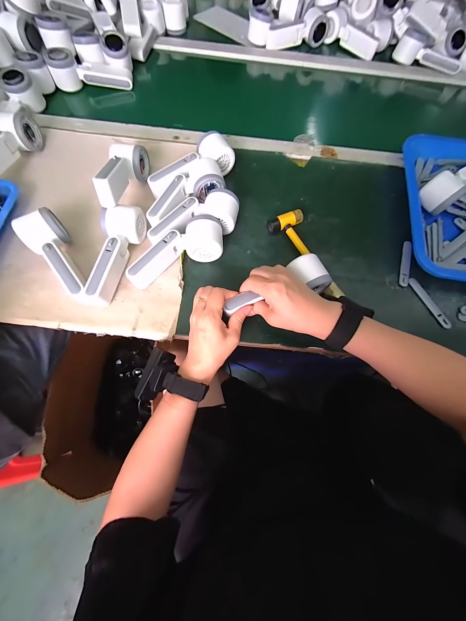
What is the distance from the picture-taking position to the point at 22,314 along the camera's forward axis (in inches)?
13.83

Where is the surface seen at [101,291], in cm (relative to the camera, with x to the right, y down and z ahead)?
(-18.8, -2.7, 33.1)

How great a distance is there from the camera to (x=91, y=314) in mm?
358

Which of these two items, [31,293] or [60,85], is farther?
[60,85]

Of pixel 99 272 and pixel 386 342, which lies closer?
pixel 386 342

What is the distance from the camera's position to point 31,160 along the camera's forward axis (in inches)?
17.97

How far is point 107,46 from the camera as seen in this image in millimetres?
523

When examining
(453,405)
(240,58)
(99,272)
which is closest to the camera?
(453,405)

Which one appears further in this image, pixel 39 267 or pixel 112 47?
pixel 112 47

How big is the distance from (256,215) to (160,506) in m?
0.469

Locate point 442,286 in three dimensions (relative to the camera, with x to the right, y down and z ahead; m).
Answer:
(0.354, -0.040, 0.391)

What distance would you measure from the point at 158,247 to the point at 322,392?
53.5 cm

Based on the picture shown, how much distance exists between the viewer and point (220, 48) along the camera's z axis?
2.133ft

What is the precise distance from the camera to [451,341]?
0.368 metres

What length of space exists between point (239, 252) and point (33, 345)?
1.628ft

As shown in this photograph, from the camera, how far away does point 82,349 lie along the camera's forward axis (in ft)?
2.583

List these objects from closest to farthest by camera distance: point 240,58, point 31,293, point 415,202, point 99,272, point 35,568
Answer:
point 99,272 → point 31,293 → point 415,202 → point 240,58 → point 35,568

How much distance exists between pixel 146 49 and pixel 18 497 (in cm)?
145.5

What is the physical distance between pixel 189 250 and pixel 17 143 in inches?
15.67

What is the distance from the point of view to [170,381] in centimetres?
30.9

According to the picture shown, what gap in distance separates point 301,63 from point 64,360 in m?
1.096

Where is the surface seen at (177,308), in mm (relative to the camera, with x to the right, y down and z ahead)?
(-88, -2, 366)

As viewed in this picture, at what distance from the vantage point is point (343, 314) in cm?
27.8
